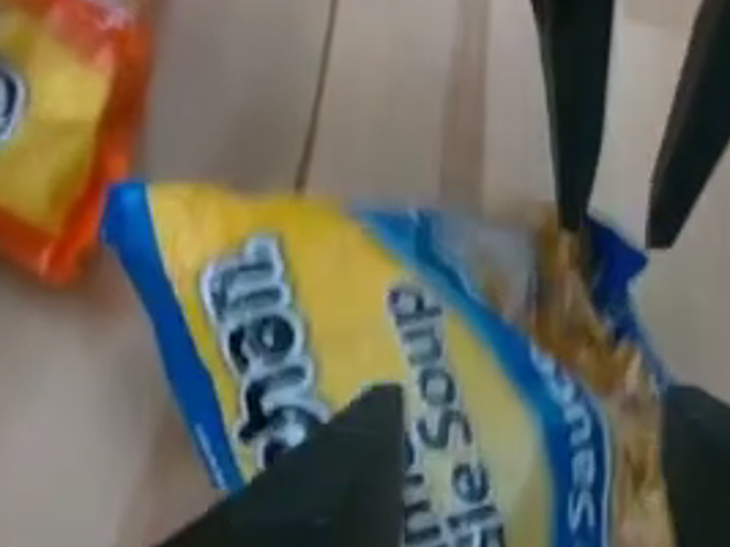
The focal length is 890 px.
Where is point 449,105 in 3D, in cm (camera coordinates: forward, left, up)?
(23.6, -2.3, 4.5)

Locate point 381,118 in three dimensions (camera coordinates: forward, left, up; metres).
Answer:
(0.229, -0.005, 0.040)

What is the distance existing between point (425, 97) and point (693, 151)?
0.100 meters

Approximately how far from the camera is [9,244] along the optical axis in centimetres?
17.9

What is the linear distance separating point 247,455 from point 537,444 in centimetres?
4.5

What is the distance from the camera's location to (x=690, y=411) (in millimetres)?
93

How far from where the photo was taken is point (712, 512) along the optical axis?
0.085 metres

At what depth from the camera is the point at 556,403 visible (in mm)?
143

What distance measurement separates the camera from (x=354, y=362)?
13.7 centimetres

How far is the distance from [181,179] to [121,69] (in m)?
0.033

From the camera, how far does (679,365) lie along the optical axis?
206mm

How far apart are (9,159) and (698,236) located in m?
0.164

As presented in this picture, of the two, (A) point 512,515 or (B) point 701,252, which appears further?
(B) point 701,252

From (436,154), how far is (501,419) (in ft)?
0.340

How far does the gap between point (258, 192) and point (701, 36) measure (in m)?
0.105

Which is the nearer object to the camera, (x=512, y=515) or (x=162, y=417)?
(x=512, y=515)

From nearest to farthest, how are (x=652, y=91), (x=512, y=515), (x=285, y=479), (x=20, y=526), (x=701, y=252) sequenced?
(x=285, y=479) → (x=512, y=515) → (x=20, y=526) → (x=701, y=252) → (x=652, y=91)

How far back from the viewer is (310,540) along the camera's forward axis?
68 millimetres

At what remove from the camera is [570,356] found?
16.5 cm

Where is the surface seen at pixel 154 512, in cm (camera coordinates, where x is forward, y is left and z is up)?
(16.9, 3.8, -4.4)

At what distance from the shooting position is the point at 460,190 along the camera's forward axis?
0.222 metres

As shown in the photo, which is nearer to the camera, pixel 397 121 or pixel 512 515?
pixel 512 515

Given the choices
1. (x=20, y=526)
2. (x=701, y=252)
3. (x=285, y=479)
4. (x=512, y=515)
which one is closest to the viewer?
(x=285, y=479)
